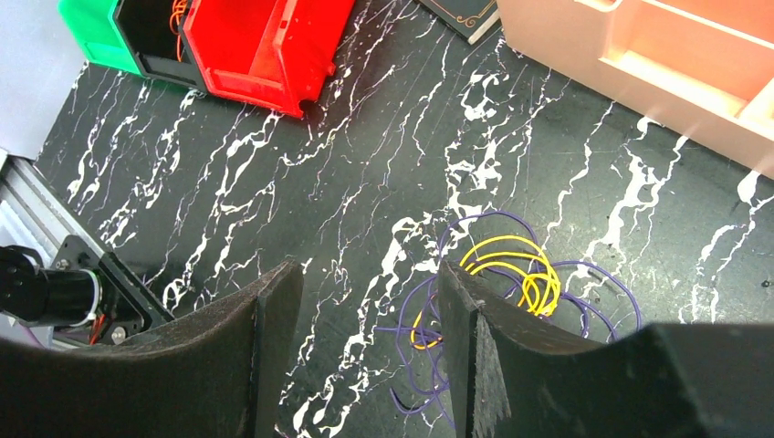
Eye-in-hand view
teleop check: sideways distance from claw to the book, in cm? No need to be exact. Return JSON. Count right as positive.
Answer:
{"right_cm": 8}
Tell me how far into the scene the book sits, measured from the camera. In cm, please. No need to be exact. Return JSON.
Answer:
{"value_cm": 32}
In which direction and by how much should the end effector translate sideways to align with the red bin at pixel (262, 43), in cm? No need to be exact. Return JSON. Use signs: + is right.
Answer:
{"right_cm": -12}
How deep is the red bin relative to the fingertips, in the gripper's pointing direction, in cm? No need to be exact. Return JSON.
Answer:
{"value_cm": 34}
